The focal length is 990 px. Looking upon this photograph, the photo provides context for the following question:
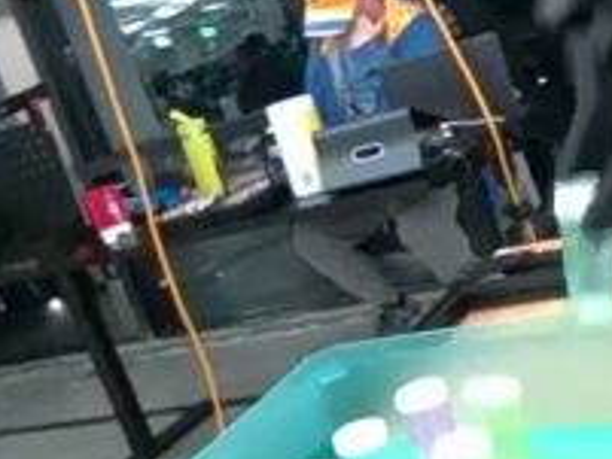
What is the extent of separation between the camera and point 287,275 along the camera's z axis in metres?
3.954

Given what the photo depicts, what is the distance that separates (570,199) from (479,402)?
0.114 meters

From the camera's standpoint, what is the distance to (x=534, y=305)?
78.9 centimetres

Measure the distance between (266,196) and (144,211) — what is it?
0.332 m

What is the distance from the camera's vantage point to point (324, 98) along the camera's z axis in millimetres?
2507

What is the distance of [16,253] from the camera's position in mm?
2762

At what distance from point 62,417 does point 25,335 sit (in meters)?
1.063

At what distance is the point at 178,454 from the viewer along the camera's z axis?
317.8cm

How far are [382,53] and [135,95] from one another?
1.797m

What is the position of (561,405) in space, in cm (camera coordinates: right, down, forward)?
(15.0, 10.3, 56.0)

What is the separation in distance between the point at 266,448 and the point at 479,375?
0.133 metres

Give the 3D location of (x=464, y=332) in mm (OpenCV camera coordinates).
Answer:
(95, 62, 578)

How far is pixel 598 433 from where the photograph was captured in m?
0.529

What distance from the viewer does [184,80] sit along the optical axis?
160.26 inches

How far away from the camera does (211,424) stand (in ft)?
10.902

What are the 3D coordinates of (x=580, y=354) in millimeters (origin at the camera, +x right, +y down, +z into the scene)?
(157, 71, 545)

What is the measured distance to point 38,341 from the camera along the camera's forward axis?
5020 millimetres

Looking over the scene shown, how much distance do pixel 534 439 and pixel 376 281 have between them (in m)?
2.359
